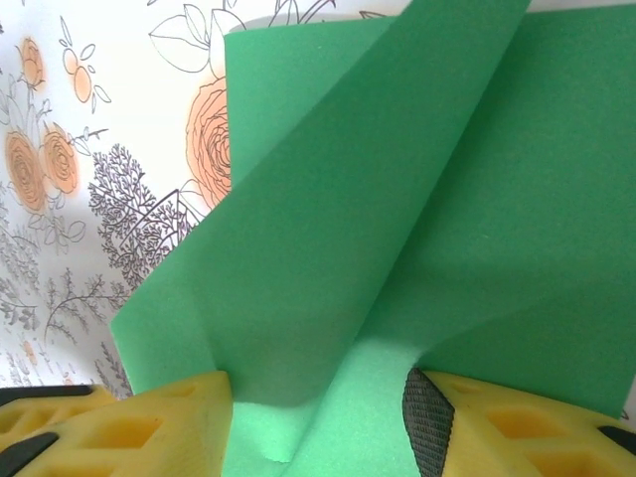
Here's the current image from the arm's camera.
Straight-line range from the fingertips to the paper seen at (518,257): 2 inches.
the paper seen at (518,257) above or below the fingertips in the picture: Above.
